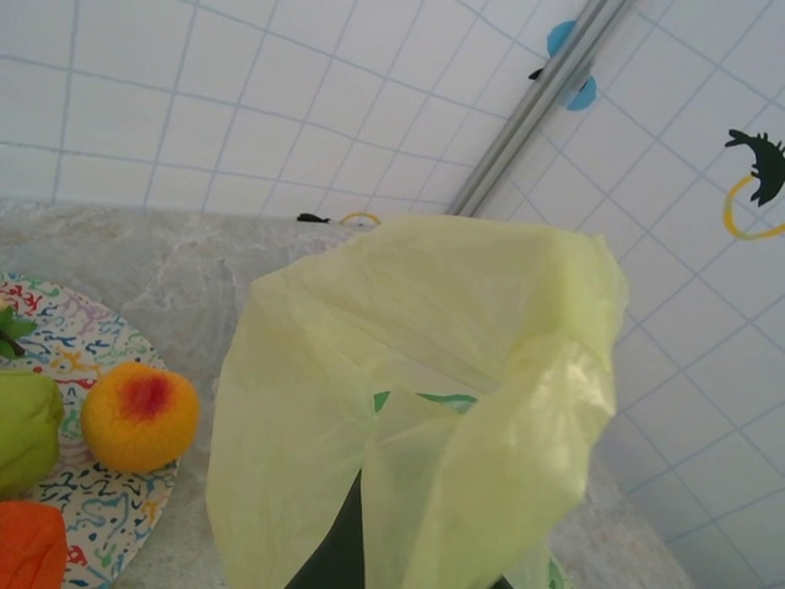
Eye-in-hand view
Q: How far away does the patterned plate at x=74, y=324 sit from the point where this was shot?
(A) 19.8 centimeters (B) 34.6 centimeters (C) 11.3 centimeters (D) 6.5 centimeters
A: B
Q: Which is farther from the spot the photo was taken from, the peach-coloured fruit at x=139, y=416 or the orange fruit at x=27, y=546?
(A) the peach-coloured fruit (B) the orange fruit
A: A
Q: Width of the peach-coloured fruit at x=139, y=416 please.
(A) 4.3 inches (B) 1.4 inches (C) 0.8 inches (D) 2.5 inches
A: D
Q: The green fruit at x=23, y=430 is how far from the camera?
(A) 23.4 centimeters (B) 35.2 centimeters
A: A
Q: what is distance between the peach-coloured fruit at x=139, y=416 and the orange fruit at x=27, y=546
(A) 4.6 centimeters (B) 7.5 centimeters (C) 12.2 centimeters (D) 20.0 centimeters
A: B
